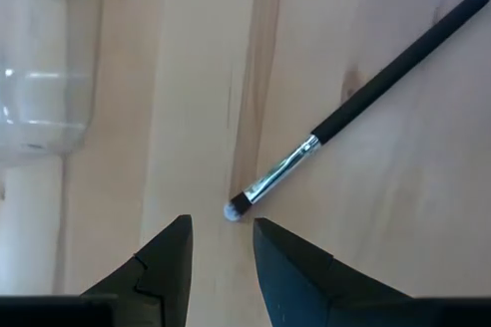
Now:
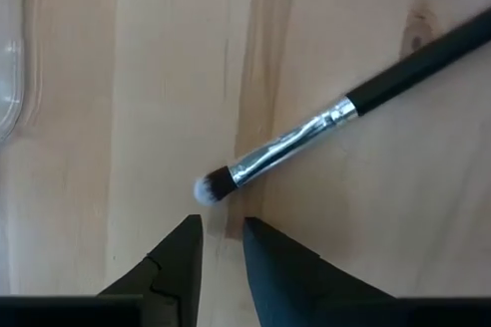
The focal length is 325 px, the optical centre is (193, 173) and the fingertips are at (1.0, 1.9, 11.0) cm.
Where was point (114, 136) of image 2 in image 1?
[150, 153]
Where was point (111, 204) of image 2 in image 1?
[145, 205]
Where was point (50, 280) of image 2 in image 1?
[96, 261]
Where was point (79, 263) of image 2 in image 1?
[119, 253]
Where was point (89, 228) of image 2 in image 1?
[128, 222]
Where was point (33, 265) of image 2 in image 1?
[85, 251]
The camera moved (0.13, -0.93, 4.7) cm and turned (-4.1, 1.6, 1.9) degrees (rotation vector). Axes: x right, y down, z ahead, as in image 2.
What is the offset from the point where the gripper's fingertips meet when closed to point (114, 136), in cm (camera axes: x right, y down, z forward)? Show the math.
Match in image 1: (150, 153)
Lens distortion: small
With the camera's turn undone = (150, 153) rotated by (4.1, -1.6, -1.9) degrees = (139, 131)
Shift in x = 139 − 114 = 25 px
Pixels from centre = 139 − 193 = -54 px
Depth = (focal length × move right − pixels from centre × move ahead) ÷ shift = (325 × 0.13 − (-54) × 4.7) ÷ 25 = (42.25 − (-253.8)) ÷ 25 = 296.05 ÷ 25 = 11.8 cm
Right of the camera = (x − centre x) × depth ÷ focal length = (114 − 193) × 11.8 ÷ 325 = -2.9 cm
Down from the camera = (y − centre y) × depth ÷ focal length = (136 − 173) × 11.8 ÷ 325 = -1.3 cm
Offset = (right, down, depth) − fingertips = (-2.9, -1.3, 11.8) − (1.0, 1.9, 11.0) = (-3.9, -3.2, 0.8) cm
Between the fingers? no
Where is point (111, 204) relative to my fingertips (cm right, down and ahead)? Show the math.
Match in image 1: (145, 205)
Lens distortion: small
With the camera's turn undone = (145, 205) rotated by (4.1, -1.6, -1.9) degrees = (137, 183)
Shift in x = 137 − 111 = 26 px
Pixels from centre = 137 − 193 = -56 px
Depth = (focal length × move right − pixels from centre × move ahead) ÷ shift = (325 × 0.13 − (-56) × 4.7) ÷ 26 = (42.25 − (-263.2)) ÷ 26 = 305.45 ÷ 26 = 11.7 cm
Right of the camera = (x − centre x) × depth ÷ focal length = (111 − 193) × 11.7 ÷ 325 = -3.0 cm
Down from the camera = (y − centre y) × depth ÷ focal length = (204 − 173) × 11.7 ÷ 325 = 1.1 cm
Offset = (right, down, depth) − fingertips = (-3.0, 1.1, 11.7) − (1.0, 1.9, 11.0) = (-4.0, -0.8, 0.7) cm
Between the fingers? maybe
